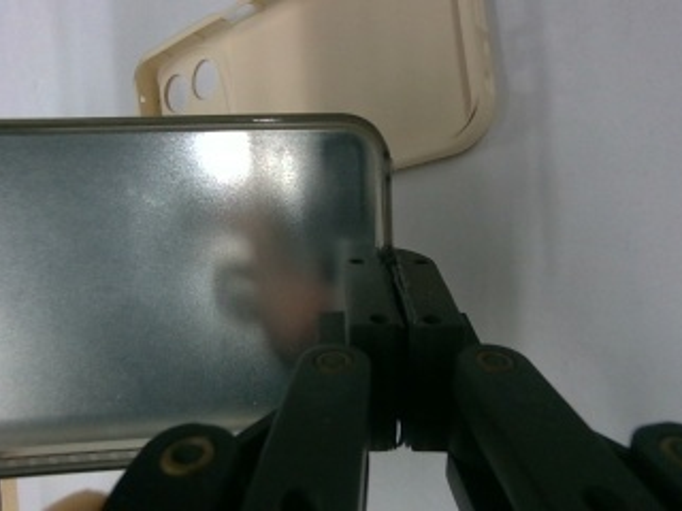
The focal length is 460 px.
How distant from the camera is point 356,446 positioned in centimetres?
5.3

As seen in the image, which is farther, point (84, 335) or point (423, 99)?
point (423, 99)

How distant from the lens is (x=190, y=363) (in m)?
0.107

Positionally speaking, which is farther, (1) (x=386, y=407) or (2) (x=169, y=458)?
(1) (x=386, y=407)

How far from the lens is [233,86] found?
0.661 ft

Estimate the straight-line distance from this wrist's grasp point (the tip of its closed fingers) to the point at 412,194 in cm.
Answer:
5.5

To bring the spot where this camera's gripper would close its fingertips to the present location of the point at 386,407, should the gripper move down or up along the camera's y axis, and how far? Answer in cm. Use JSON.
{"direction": "down", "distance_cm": 1.9}

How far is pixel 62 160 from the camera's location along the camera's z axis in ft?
0.323

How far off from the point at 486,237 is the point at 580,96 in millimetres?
47

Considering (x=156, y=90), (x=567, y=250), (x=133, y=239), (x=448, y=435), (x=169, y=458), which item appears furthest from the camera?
(x=156, y=90)

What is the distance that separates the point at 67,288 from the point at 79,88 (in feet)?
0.767

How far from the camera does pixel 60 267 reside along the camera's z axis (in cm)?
10.2

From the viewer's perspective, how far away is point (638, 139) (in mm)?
120

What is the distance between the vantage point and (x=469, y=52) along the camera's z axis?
0.136 metres

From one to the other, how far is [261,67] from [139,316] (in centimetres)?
12.7

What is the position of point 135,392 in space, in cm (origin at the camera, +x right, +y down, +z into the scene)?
(-4.8, 3.2, 10.8)

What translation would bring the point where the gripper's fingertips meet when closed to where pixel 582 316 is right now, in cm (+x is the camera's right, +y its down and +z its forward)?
(5.7, 1.1, 1.8)

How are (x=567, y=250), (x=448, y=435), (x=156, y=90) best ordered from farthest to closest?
(x=156, y=90) → (x=567, y=250) → (x=448, y=435)

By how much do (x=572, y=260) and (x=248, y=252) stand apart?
0.091 metres

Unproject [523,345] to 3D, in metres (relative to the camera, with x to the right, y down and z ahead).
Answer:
(0.056, 0.028, 0.140)

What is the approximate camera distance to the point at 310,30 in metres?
0.176

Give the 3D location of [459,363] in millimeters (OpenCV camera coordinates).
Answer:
(18, 16, 68)

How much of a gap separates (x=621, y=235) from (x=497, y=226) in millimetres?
33

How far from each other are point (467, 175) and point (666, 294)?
0.064m

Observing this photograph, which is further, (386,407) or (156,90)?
(156,90)

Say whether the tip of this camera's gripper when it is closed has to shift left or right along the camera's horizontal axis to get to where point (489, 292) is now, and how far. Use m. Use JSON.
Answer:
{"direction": "right", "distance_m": 0.035}

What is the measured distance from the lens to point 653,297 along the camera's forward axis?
0.394 ft
